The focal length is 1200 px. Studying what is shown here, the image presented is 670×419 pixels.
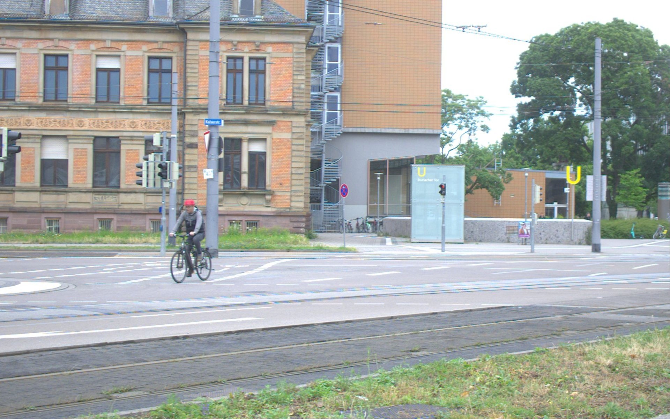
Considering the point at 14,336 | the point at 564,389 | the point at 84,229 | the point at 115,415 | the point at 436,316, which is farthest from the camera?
the point at 84,229

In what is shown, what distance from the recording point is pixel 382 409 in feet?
27.2

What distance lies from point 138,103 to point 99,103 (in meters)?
1.96

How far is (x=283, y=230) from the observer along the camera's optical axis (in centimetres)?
5908

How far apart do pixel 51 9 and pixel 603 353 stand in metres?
53.5

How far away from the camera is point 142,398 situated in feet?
30.7

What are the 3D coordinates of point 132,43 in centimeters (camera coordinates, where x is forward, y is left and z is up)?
(6071, 1015, 814)

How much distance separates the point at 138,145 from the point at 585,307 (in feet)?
144

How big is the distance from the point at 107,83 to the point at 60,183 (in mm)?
5537

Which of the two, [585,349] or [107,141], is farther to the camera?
[107,141]

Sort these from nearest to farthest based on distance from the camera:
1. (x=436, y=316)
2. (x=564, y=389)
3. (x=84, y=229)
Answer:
(x=564, y=389)
(x=436, y=316)
(x=84, y=229)

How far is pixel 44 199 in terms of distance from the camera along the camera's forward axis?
2372 inches

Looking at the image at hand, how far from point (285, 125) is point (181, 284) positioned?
115ft

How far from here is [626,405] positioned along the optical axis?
28.2ft

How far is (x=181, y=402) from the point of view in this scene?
354 inches

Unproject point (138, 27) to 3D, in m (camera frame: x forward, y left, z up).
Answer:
(60.57, 9.83, 8.95)

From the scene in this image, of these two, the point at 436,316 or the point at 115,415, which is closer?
the point at 115,415

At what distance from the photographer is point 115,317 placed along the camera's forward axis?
54.7ft

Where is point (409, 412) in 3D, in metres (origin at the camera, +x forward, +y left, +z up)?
(8.04, -0.52, -1.39)

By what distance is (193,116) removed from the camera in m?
60.8

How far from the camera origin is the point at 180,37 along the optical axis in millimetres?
60832

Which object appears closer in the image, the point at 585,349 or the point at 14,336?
the point at 585,349

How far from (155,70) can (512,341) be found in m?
49.0
